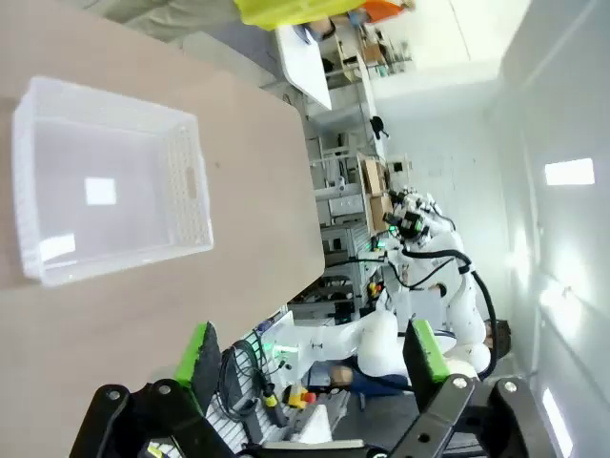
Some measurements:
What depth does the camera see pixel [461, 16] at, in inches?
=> 141.1 inches
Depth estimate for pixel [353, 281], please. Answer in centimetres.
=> 281.6 centimetres
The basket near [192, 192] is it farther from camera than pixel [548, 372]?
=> no
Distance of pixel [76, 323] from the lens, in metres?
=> 0.345 metres
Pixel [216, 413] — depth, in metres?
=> 0.769 metres
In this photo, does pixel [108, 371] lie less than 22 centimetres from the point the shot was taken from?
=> no
